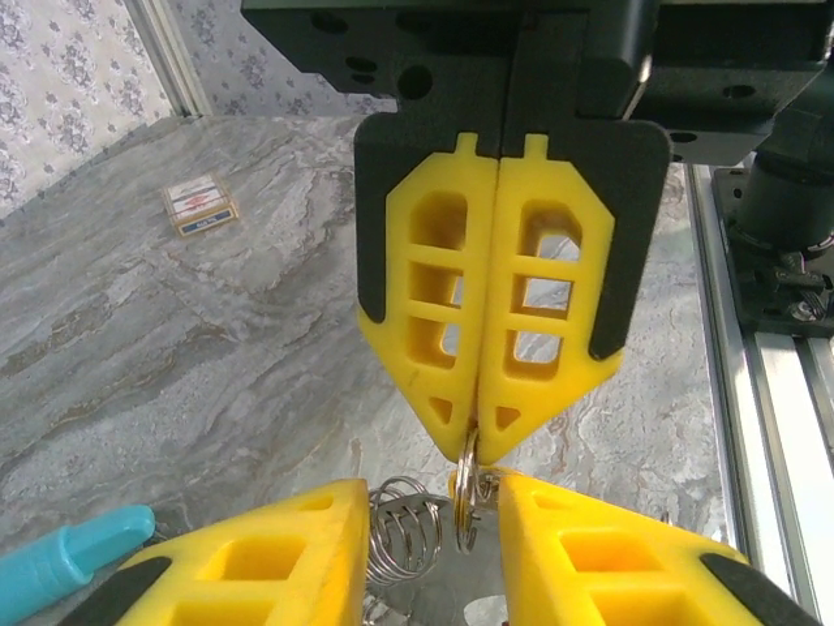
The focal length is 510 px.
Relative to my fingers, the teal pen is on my left.
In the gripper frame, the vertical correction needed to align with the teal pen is 14.4 centimetres down.
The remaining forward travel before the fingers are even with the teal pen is 9.7 centimetres.
